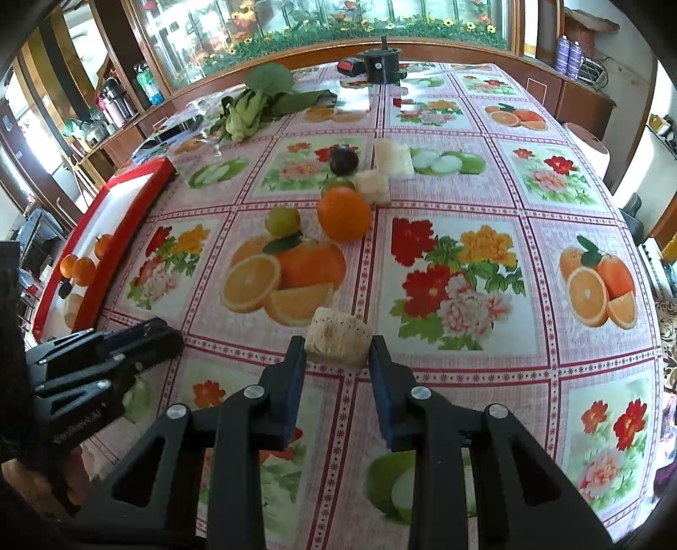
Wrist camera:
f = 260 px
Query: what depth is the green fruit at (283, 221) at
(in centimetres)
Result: 17.8cm
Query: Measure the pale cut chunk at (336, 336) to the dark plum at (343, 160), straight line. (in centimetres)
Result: 15.6cm
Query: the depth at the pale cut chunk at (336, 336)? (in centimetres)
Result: 10.3cm
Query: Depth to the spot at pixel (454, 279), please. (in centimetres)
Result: 14.9cm
